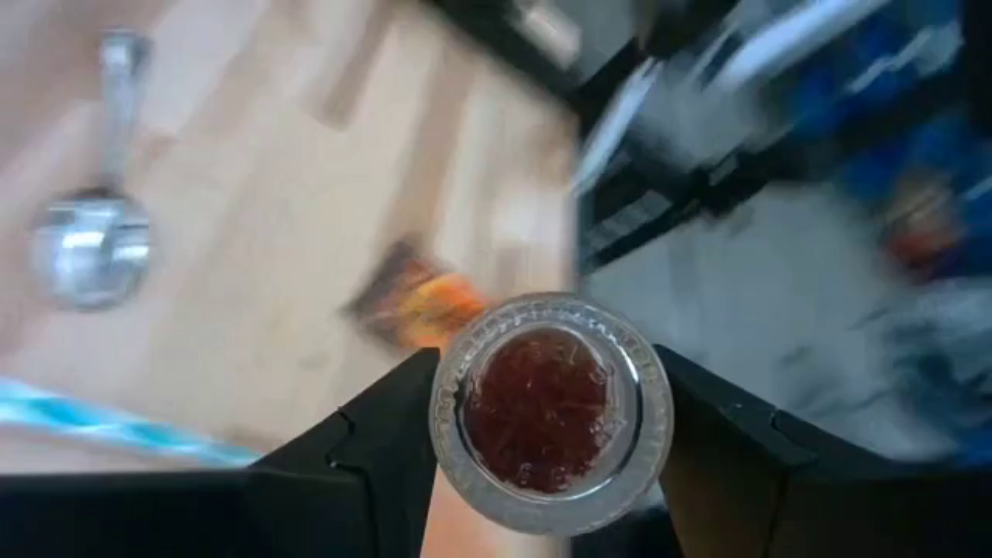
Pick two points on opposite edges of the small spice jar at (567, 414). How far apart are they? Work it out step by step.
Real size ≈ 4.0 cm
Opposite edges: (431, 414), (671, 414)
Apparent size = 671 - 431 = 240 px
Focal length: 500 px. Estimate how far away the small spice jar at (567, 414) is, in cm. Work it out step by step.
Depth = focal length × real size / apparent size = 500 × 4.0 / 240 = 8.3 cm
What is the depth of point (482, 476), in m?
0.083
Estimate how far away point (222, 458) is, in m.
0.237
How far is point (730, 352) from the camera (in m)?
2.378
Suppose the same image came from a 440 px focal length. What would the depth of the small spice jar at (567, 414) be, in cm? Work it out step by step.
Depth = focal length × real size / apparent size = 440 × 4.0 / 240 = 7.3 cm
